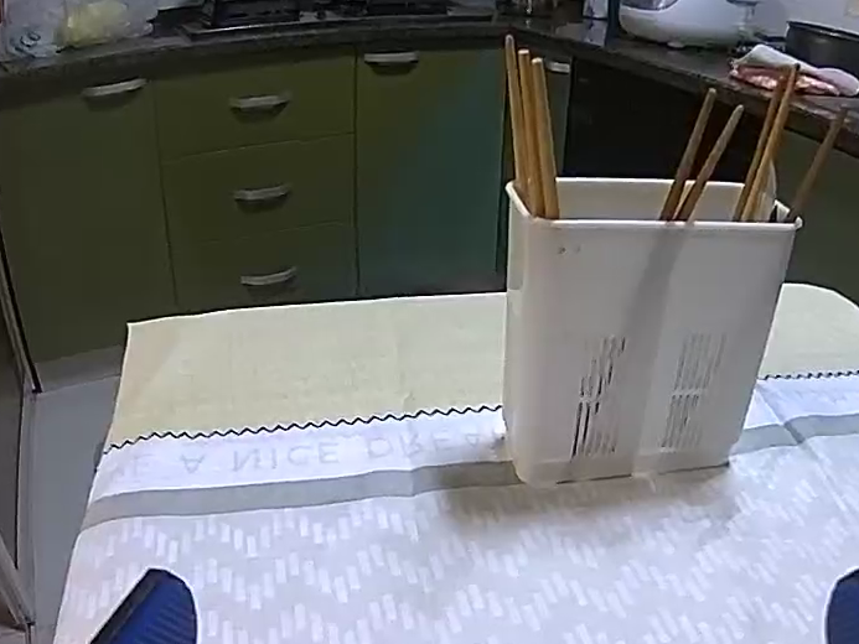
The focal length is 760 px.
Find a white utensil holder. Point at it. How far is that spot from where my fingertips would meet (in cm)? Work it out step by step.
Where the fingertips would meet: at (507, 568), depth: about 13.1 cm
White utensil holder: at (637, 328), depth: about 37.5 cm
Forward = object depth - fingertip depth = 37.5 - 13.1 = 24.4 cm
Right of the fingertips: about 6.4 cm
Down from the fingertips: about -5.5 cm
Distance = sqrt(forward^2 + right^2 + down^2) = sqrt(24.4^2 + 6.4^2 + (-5.5)^2) = 25.8 cm
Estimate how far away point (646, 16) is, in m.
1.516
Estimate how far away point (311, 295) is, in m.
1.911
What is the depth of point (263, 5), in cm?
165.8
